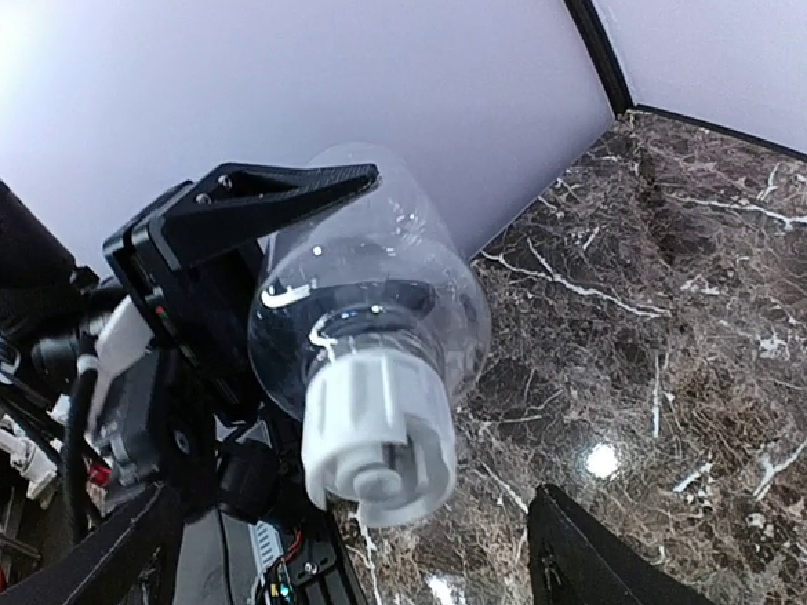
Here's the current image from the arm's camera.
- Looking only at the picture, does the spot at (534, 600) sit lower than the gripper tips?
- yes
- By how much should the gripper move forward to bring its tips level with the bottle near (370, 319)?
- 31 millimeters
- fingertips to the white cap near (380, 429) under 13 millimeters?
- no
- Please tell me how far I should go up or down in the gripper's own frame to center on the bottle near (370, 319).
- up: 32 millimeters
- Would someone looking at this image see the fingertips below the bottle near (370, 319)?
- yes
